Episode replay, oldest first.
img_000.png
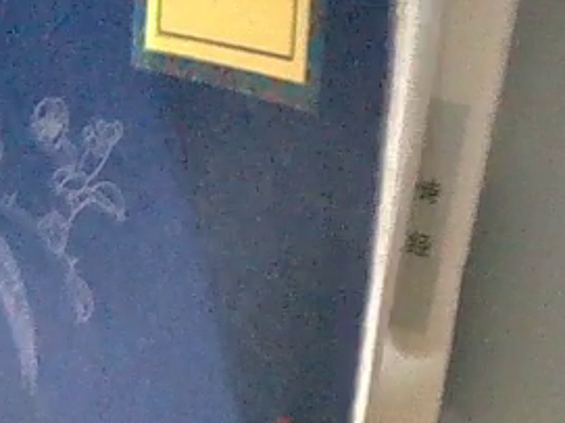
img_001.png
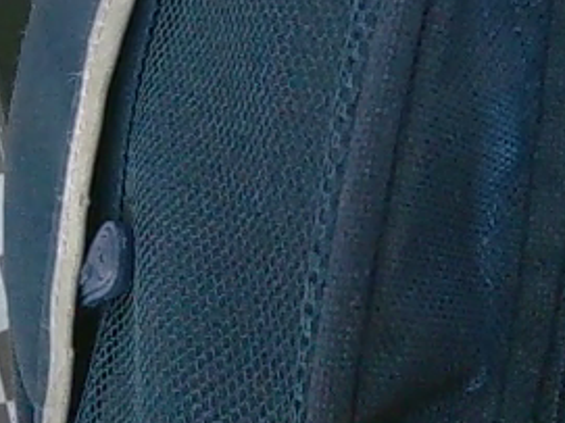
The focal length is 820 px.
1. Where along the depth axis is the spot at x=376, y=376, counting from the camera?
About 9.5 cm.
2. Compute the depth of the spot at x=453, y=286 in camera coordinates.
Around 10.2 cm.
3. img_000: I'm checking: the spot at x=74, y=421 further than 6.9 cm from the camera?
Yes
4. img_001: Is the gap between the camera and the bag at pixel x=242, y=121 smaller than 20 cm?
Yes
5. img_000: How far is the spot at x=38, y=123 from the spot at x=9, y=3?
Estimated: 1.8 cm.
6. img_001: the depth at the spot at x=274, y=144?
Estimated at 11.1 cm.
